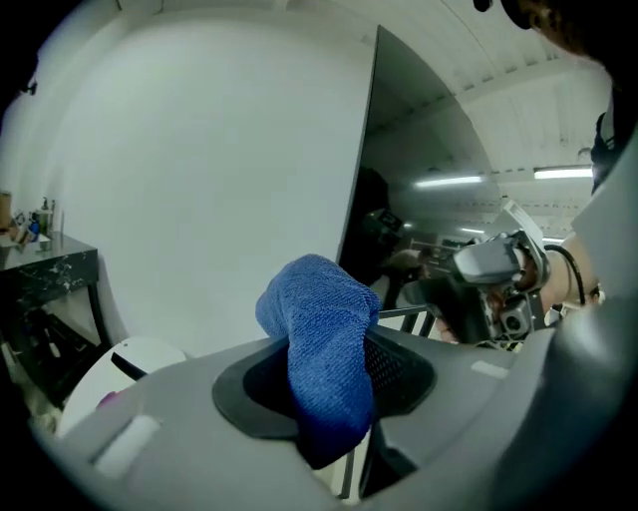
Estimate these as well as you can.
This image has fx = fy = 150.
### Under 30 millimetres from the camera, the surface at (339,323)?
No

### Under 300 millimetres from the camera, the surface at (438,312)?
Yes

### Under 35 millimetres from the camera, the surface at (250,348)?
No

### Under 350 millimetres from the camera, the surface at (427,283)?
Yes

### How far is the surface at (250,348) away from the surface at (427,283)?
169 millimetres

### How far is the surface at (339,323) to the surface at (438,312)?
132 millimetres

